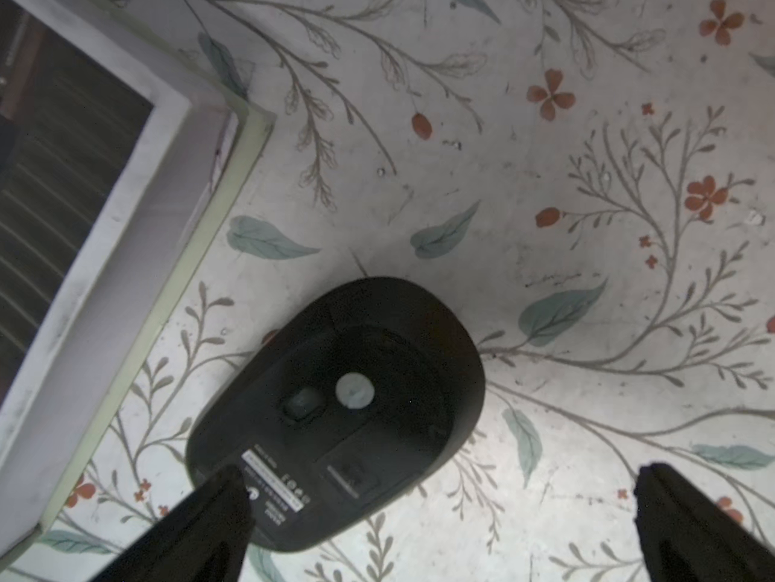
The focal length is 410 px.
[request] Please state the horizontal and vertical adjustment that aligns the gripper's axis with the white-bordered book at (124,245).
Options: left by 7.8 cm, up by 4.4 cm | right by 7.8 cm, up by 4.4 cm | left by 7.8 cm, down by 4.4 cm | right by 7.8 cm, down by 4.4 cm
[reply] left by 7.8 cm, up by 4.4 cm
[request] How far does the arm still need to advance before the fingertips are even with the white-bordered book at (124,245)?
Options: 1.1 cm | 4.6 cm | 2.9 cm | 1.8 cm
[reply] 2.9 cm
